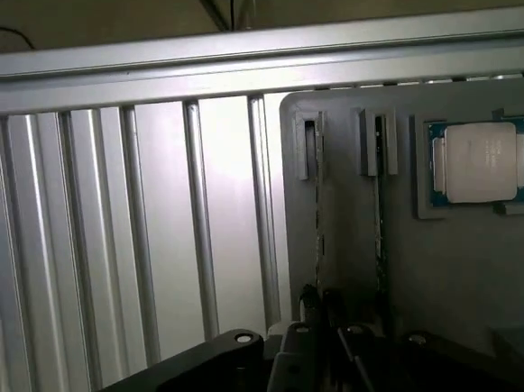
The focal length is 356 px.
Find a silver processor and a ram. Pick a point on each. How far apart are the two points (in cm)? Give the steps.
Silver processor: at (478, 161), depth ~ 18.4 cm
Ram: at (318, 235), depth ~ 19.1 cm
Gap in the image plane ~ 9.2 cm
Depth gap = 19.1 - 18.4 = 0.7 cm
Distance = sqrt(gap in the image plane**2 + depth gap**2) = sqrt(9.2**2 + 0.7**2) = 9.2 cm
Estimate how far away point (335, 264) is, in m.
0.202
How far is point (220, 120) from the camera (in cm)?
21.2
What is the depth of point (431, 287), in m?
0.202
